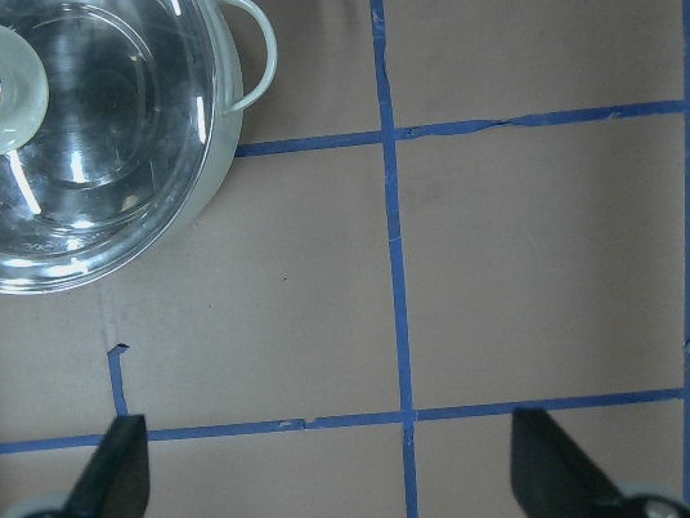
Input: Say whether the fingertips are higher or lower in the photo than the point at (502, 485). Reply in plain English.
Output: In the photo, the fingertips appear higher than the point at (502, 485).
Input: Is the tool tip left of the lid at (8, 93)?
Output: no
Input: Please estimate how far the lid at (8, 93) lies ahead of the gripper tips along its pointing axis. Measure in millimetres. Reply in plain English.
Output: Ignoring sideways offset, the lid at (8, 93) is ahead of the fingertips along the tool axis by 146 millimetres.
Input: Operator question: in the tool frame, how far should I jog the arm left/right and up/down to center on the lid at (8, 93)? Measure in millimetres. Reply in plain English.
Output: In gripper coordinates, pointing the fingers straight at the lid at (8, 93) calls for a shift of 148 millimetres left and 103 millimetres up.
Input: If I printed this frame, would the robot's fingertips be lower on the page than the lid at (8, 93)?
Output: Yes.
